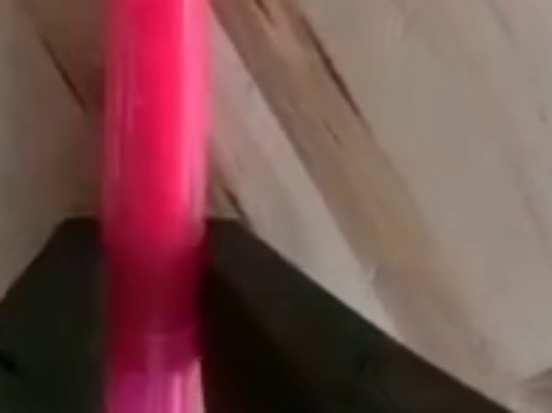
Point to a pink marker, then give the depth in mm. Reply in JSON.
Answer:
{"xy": [154, 72], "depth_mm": 84}

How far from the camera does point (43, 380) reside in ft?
0.222

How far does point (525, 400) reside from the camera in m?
0.113

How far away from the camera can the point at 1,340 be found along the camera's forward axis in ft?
0.240

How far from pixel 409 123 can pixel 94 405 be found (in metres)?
0.043

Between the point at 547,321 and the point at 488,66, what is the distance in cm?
3.0

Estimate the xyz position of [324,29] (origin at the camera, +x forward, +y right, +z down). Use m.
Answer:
(0.090, 0.004, -0.017)

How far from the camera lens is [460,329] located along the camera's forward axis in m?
0.108

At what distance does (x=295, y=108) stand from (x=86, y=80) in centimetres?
2.1

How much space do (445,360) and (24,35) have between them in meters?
0.058

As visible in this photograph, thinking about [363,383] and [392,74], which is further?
[392,74]

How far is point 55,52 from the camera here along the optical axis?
8.6 cm

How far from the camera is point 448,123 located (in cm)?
9.7

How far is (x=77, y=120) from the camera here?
0.294 ft

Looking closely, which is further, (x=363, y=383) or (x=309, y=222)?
(x=309, y=222)

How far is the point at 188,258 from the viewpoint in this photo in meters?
0.093

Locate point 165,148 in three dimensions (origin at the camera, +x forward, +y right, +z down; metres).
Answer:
(0.087, -0.010, -0.005)
